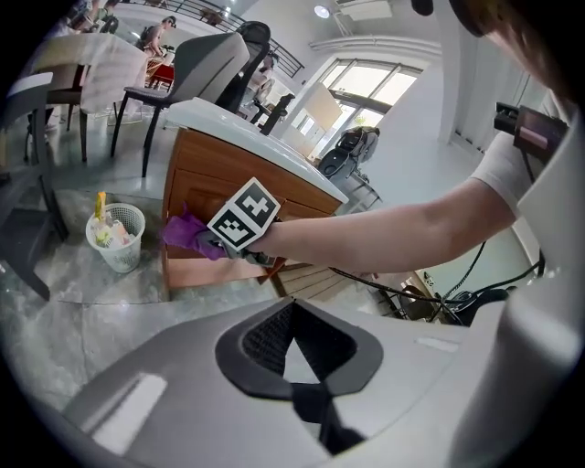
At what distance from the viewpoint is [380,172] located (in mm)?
2204

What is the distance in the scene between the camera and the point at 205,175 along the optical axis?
235 millimetres

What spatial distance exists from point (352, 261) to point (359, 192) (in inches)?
94.45

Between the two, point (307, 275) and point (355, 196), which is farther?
point (355, 196)

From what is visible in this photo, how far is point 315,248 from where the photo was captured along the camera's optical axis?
19.2 cm

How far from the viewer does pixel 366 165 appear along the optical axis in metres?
2.370

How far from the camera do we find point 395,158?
201.0 centimetres

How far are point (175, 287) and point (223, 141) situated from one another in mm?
651

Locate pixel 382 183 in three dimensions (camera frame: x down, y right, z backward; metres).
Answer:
(-0.898, 1.657, -2.195)

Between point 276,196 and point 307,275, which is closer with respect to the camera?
point 276,196

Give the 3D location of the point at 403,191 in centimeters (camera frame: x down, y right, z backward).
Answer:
(-70.5, 193.0, -196.3)

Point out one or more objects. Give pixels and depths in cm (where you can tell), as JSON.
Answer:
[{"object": "cabinet", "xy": [196, 175], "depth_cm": 22.4}, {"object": "cloth", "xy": [186, 235], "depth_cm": 25.5}, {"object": "table", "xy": [108, 71]}]

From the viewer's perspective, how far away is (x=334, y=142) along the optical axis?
313.6cm

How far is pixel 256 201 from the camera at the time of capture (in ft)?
0.618

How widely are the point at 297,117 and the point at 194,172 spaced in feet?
10.432

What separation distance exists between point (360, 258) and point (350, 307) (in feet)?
5.253

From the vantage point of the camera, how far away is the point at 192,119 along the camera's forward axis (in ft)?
0.494

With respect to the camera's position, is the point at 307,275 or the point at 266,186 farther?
the point at 307,275
